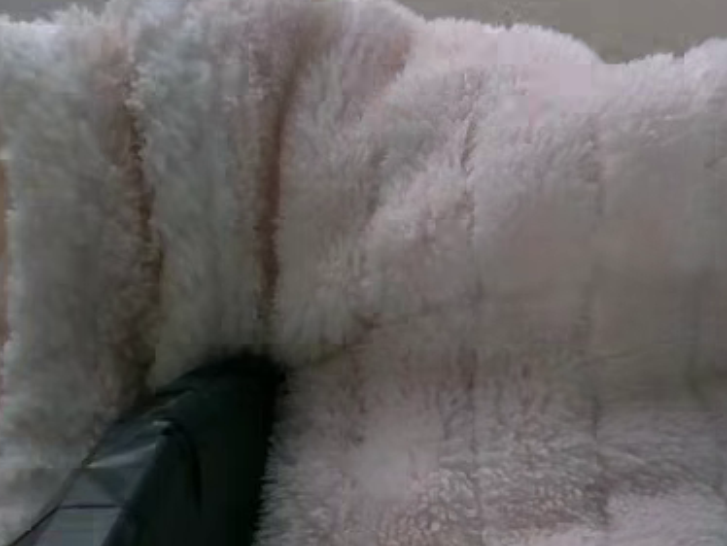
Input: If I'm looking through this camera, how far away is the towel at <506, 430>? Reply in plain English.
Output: The towel at <506, 430> sits 3.2 inches from the camera.
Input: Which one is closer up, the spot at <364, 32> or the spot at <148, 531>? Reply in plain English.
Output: Comparing the spot at <364, 32> and the spot at <148, 531>, the smaller distance from the camera belongs to the spot at <148, 531>.
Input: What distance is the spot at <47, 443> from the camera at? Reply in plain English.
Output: From the look of it, the spot at <47, 443> is 3.2 inches from the camera.
